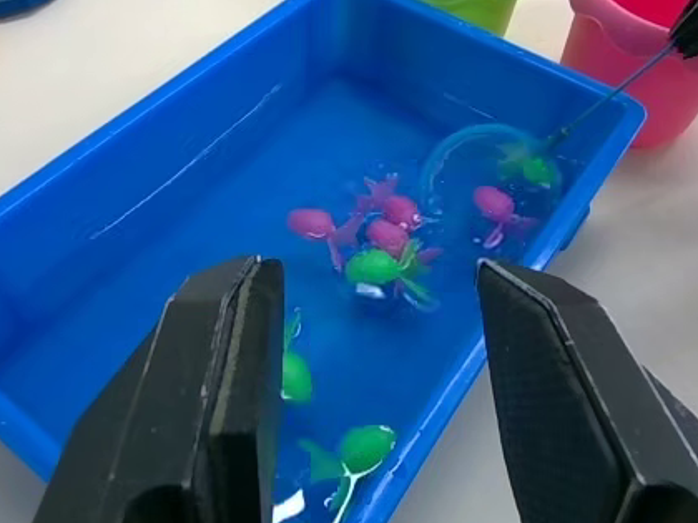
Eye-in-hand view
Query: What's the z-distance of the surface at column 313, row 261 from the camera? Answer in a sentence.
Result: I'd say 33.1cm.
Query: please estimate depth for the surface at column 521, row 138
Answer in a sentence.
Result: That's 36.4cm.
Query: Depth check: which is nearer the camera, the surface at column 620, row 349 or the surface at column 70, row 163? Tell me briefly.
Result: the surface at column 620, row 349
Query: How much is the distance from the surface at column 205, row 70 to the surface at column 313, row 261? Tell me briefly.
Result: Around 10.7cm, point to point.
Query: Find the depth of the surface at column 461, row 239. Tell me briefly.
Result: Looks like 34.4cm.
